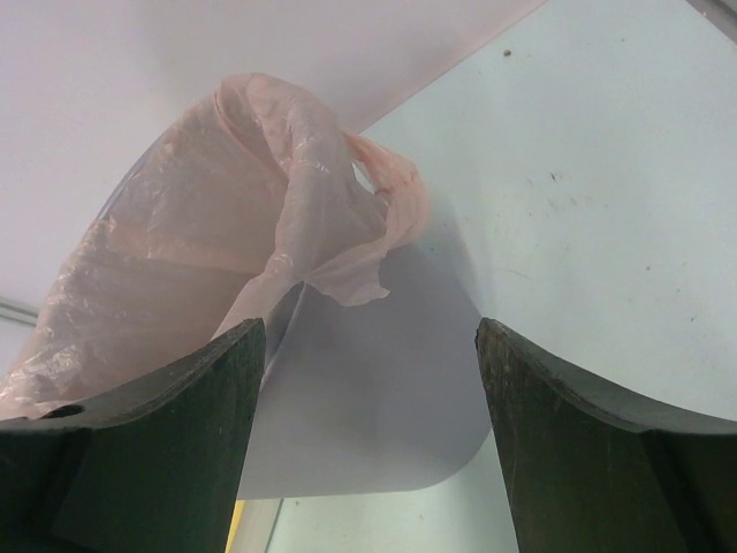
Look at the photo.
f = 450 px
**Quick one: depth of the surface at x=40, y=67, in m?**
Estimated at 0.520 meters.

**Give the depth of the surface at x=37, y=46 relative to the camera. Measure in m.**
Approximately 0.502 meters.

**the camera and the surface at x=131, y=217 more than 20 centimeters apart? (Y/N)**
Y

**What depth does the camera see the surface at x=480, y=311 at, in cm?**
Roughly 41.1 centimeters from the viewpoint.

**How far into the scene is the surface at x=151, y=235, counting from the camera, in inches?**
13.0 inches or so.

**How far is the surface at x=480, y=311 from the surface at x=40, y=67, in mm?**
About 570 millimeters.

